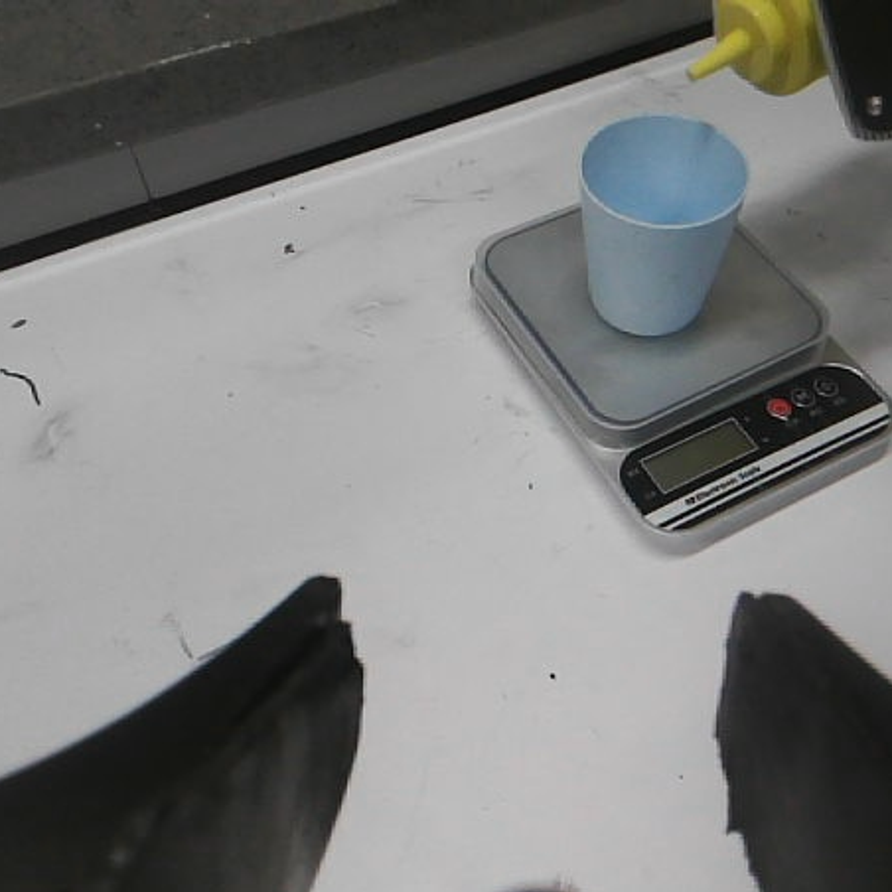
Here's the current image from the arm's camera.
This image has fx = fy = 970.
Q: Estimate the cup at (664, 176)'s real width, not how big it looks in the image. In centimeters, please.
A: Roughly 7 centimeters.
